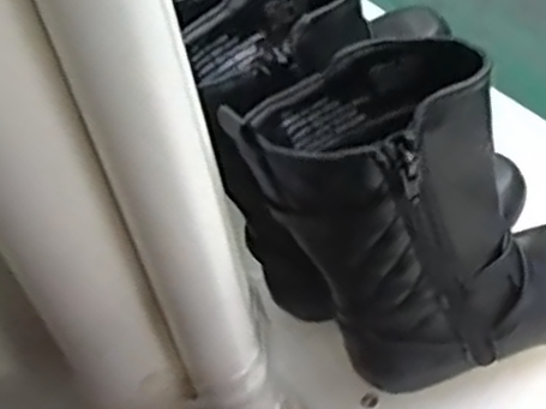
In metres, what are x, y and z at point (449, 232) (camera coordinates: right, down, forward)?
(0.073, 0.011, 0.356)

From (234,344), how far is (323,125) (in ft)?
0.317

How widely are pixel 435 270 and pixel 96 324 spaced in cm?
13.7

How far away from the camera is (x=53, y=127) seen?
0.942 ft

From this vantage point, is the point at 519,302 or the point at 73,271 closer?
the point at 73,271

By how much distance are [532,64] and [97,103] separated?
1.500ft

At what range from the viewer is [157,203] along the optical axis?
30.2 cm

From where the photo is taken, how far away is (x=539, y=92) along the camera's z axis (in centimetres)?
62.6

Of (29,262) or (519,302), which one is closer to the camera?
(29,262)

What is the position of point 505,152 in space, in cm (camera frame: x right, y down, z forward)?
(12.9, -2.9, 47.3)

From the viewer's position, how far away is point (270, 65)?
1.136ft

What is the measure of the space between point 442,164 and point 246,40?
0.110m

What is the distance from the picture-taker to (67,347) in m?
0.364

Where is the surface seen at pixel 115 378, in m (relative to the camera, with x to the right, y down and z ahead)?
(-0.063, 0.071, 0.375)

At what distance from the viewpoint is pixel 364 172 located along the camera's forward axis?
0.319 m

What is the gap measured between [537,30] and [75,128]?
0.487m

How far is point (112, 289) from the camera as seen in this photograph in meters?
0.338

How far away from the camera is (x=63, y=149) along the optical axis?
0.958ft

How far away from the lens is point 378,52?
0.344 meters

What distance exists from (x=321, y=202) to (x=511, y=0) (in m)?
0.439

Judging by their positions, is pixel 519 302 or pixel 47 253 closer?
pixel 47 253
